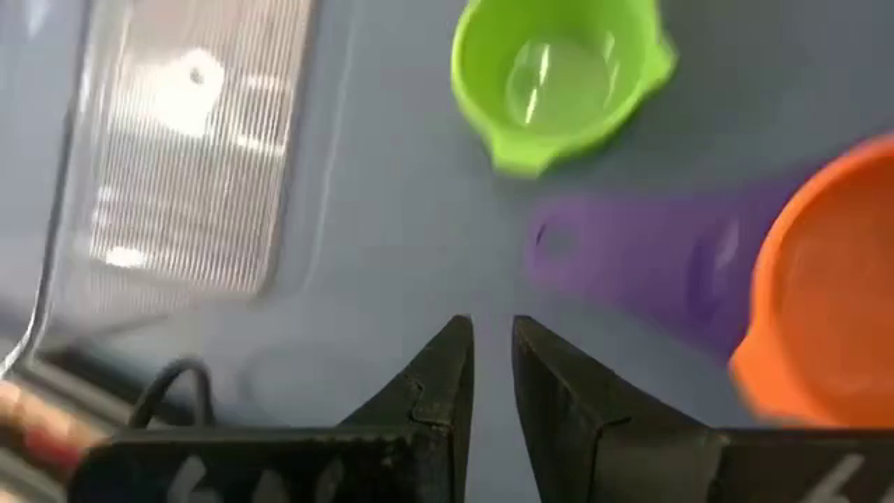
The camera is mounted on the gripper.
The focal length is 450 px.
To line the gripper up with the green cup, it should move 3.0 cm right and 6.6 cm up.
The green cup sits 16.7 cm from the camera.
